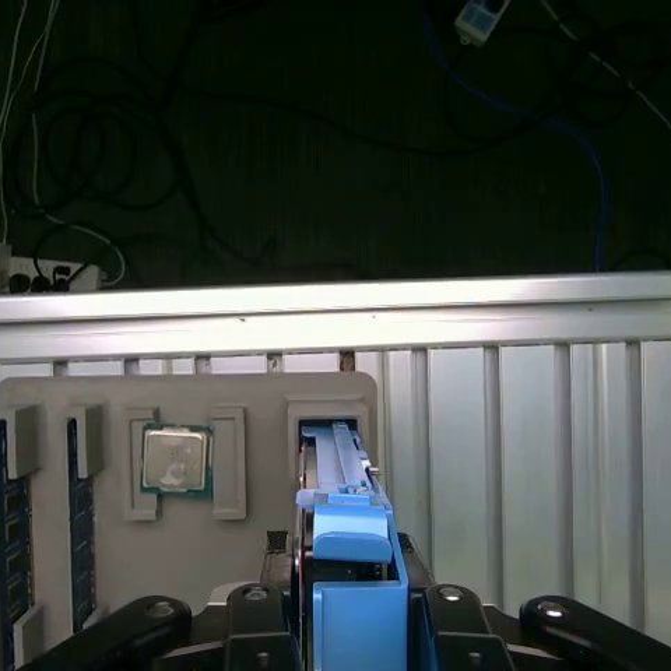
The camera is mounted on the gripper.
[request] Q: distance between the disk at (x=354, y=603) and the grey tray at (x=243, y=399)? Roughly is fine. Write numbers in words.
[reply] eight inches
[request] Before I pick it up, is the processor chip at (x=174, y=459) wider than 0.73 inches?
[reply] yep
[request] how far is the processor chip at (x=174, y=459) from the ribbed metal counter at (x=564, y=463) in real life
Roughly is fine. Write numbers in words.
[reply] eight inches
